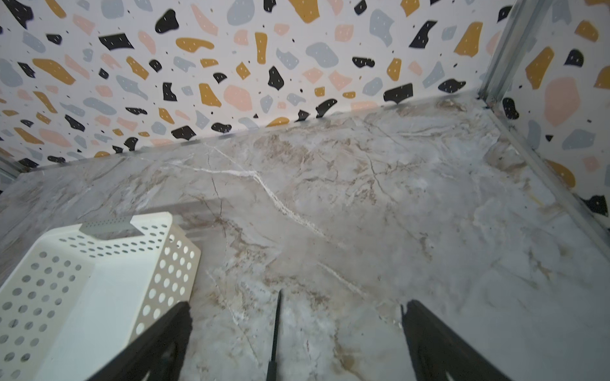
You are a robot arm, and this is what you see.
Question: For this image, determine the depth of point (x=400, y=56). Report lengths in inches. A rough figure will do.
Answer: Estimated at 16 in.

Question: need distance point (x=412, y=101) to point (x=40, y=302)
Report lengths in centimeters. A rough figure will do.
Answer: They're about 67 cm apart.

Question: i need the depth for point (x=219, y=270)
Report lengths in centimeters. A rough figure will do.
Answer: Somewhere near 30 cm.

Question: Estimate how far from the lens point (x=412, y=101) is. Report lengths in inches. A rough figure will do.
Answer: That's 18 in.

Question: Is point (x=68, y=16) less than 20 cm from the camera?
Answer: No

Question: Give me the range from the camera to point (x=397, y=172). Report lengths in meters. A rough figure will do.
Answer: 0.34 m from the camera.

